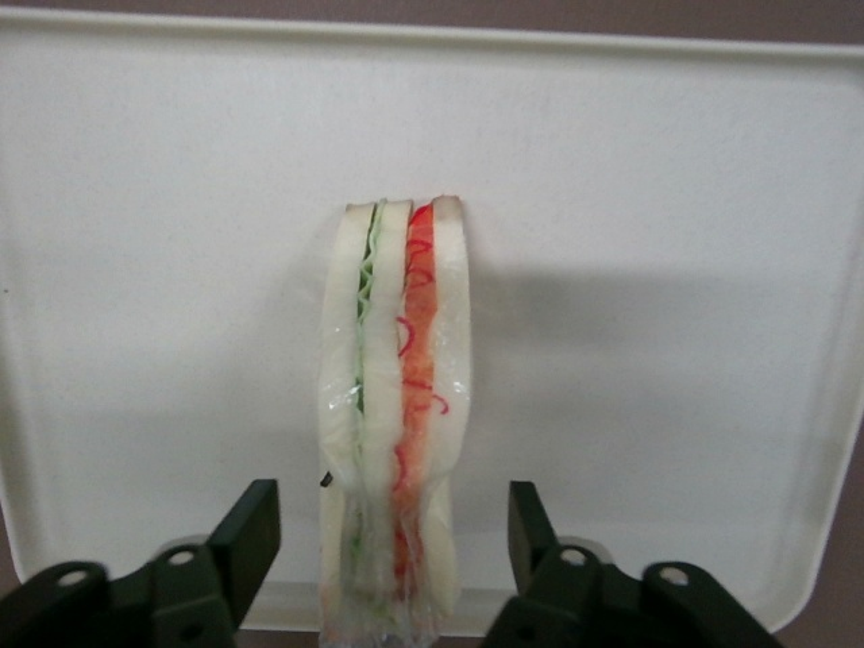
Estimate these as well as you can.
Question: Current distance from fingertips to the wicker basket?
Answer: not visible

Question: Is a sandwich in the frame? True or false?
Answer: true

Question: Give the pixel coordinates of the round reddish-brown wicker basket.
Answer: not visible

